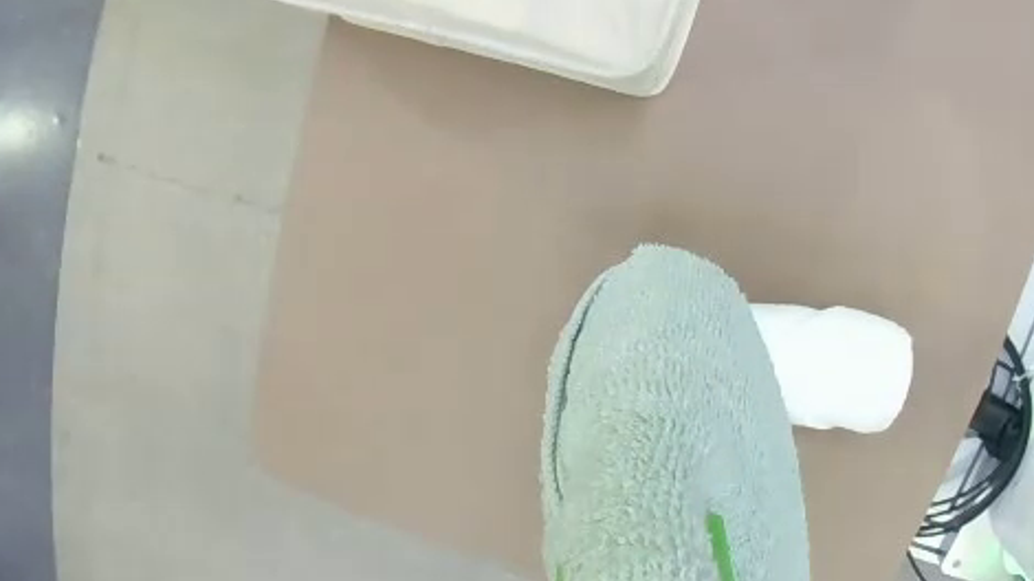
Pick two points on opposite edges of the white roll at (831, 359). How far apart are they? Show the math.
Physical size ≈ 8.5 cm
Opposite edges: (829, 426), (833, 308)
Apparent size = sqrt((833 - 829)^2 + (426 - 308)^2) = 118 px
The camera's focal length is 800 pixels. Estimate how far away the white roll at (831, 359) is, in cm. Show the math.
Depth = focal length * physical size / apparent size = 800 * 8.5 / 118 = 57.6 cm
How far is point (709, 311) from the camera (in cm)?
18.3
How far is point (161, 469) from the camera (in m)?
1.831
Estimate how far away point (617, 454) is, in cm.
14.1
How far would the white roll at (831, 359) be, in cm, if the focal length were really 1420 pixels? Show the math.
Depth = focal length * physical size / apparent size = 1420 * 8.5 / 118 = 102.3 cm
